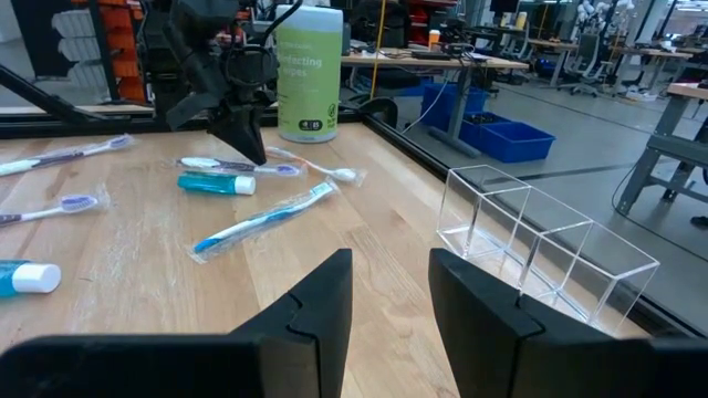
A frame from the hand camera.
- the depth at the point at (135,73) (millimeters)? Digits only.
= 2239
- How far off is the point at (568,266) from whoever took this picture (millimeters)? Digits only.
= 368
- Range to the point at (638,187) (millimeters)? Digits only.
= 2281
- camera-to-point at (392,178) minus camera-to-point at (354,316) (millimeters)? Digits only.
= 241
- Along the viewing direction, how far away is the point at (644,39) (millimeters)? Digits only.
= 5131
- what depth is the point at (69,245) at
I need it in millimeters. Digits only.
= 340
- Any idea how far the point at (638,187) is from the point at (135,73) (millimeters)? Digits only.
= 3280
